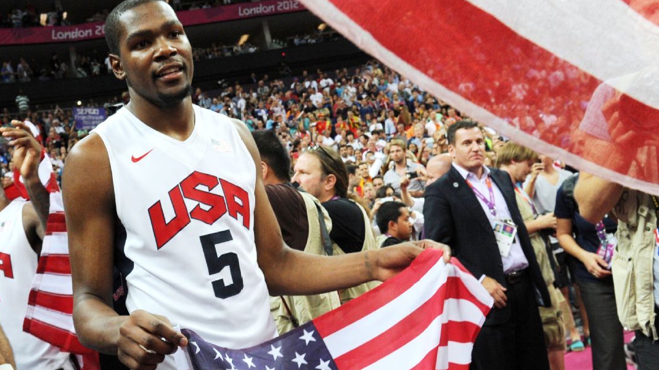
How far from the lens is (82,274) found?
6.55 ft

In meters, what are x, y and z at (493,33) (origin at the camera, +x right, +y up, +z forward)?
(0.29, 0.27, 1.32)

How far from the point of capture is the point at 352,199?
4649mm

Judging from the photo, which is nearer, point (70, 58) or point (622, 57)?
point (622, 57)

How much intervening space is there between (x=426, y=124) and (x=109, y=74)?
17940 millimetres

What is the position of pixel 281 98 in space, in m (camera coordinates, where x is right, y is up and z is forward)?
(-1.68, 3.01, 25.68)

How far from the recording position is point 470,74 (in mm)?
1320

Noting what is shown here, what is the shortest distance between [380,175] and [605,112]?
9.67 metres

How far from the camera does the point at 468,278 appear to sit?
91.1 inches

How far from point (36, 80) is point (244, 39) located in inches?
395

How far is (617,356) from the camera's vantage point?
4289mm

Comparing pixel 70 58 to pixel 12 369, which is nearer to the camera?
pixel 12 369

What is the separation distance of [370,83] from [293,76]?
6.46 m

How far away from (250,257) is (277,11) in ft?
104

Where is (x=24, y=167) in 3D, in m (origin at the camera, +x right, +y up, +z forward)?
(-1.40, 0.08, 3.36)

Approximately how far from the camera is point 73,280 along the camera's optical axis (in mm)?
2010

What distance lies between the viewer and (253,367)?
197 centimetres

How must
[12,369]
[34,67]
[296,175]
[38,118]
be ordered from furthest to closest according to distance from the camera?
[34,67] → [38,118] → [296,175] → [12,369]

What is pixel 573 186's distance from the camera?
4.42 m

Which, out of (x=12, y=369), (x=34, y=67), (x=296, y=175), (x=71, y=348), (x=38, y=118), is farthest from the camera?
(x=34, y=67)

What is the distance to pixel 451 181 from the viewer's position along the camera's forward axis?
442cm

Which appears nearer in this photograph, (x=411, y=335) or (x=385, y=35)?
(x=385, y=35)

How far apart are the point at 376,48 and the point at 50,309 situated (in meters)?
2.52
